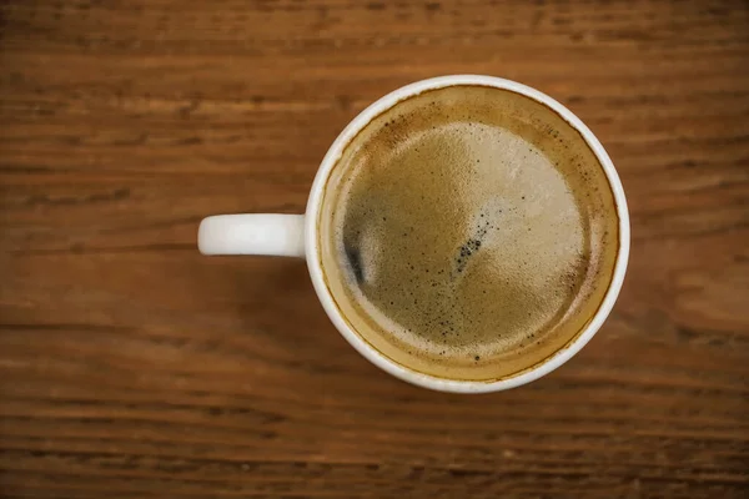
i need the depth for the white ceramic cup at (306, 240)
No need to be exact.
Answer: 12 inches
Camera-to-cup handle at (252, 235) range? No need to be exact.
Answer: 11 inches
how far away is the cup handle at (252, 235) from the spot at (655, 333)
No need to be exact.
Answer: 5 inches
